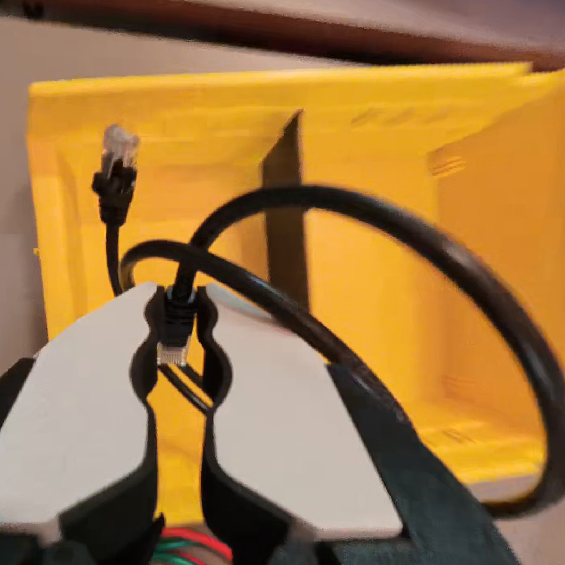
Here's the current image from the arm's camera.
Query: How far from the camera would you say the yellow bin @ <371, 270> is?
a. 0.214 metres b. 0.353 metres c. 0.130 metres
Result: b
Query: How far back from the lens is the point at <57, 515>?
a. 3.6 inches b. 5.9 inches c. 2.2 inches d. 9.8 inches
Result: c
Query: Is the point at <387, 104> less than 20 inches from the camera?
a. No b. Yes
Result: b
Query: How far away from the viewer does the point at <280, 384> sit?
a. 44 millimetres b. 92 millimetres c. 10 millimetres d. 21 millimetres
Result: b
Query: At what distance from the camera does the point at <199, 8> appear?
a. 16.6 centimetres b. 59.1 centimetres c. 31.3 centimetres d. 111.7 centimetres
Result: c
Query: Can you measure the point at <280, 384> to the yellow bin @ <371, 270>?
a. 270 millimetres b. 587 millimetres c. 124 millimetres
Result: a
